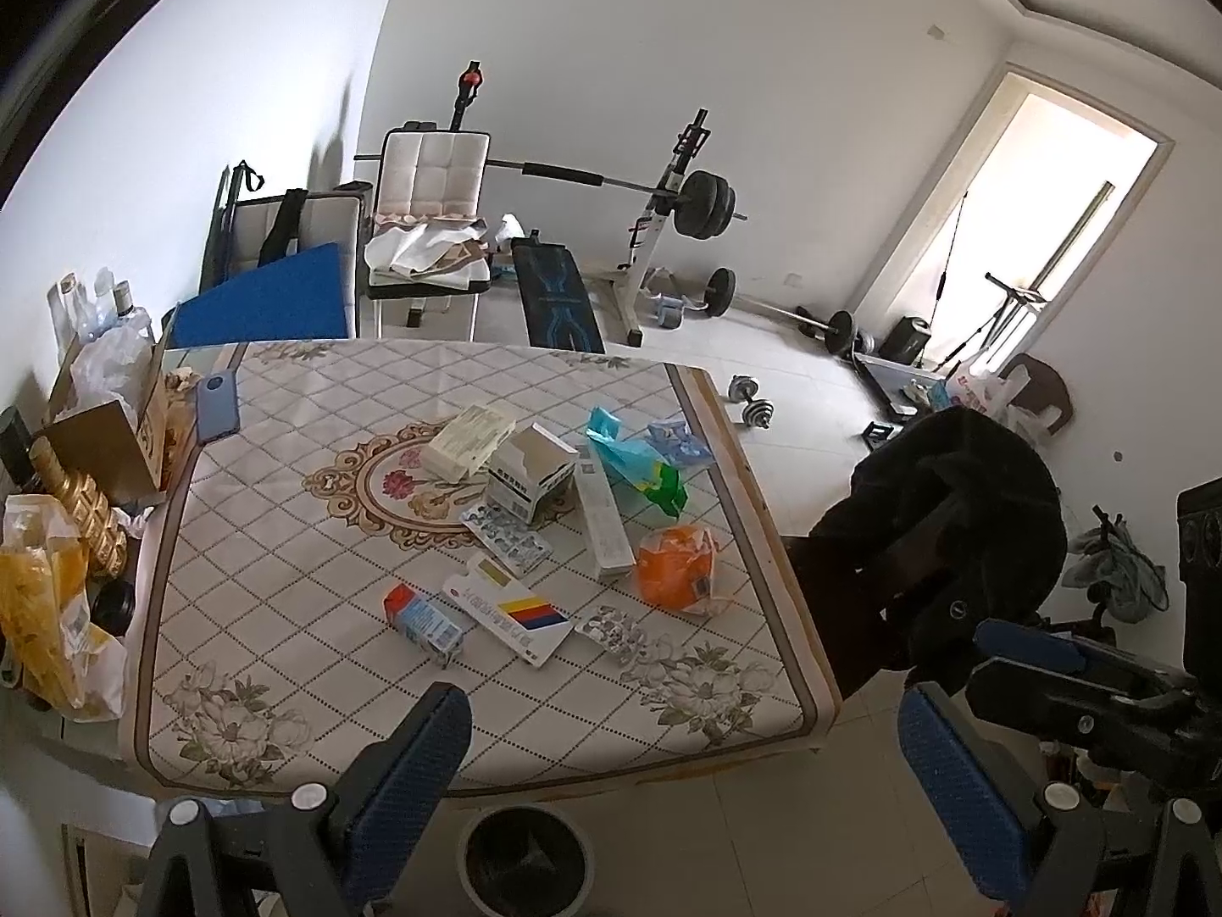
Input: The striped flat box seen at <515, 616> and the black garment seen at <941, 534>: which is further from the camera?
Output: black garment
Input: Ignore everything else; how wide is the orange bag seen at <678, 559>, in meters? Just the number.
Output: 0.101
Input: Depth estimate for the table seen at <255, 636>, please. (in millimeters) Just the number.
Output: 417
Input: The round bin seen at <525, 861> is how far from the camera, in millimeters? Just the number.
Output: 880
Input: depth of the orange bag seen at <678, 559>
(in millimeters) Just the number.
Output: 648
